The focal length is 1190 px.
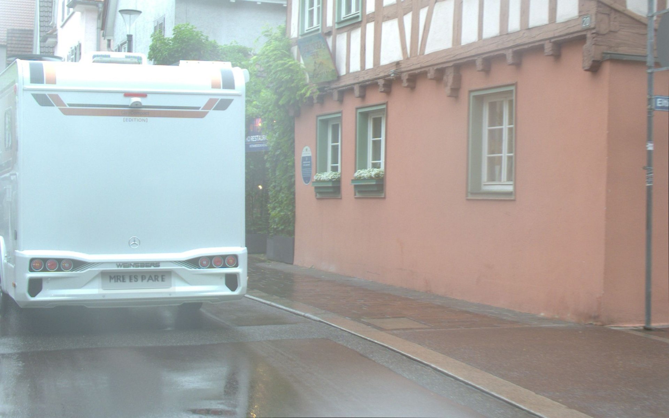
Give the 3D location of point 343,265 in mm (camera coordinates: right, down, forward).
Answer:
(167, 951, 18624)

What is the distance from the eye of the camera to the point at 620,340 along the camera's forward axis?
38.9ft

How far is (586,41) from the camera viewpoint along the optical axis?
12420mm

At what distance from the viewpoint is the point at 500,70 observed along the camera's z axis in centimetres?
1410

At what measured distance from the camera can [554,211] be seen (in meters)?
12.9

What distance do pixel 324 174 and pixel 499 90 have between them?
568cm

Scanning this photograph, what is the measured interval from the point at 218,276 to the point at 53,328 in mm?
1610

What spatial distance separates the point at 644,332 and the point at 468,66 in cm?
431

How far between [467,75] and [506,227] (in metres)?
2.08

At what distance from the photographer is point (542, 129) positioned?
43.6ft

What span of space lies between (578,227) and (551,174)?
791 millimetres

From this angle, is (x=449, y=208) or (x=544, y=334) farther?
(x=449, y=208)

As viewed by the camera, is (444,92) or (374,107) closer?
(444,92)

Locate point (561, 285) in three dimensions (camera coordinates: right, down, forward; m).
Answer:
(2.46, 0.86, 12.82)

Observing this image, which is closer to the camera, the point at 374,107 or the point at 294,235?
the point at 374,107

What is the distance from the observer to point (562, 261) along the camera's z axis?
12836 millimetres

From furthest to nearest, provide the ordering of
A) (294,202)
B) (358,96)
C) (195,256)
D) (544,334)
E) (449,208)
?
(294,202) > (358,96) > (449,208) > (544,334) > (195,256)

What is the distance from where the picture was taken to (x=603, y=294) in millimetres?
12075

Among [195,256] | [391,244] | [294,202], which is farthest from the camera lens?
[294,202]

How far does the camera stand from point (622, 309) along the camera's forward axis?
39.3ft

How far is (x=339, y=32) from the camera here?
1828 centimetres

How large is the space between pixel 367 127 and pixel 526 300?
5.11m

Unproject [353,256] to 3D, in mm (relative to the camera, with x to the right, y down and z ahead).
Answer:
(329, 783, 18135)
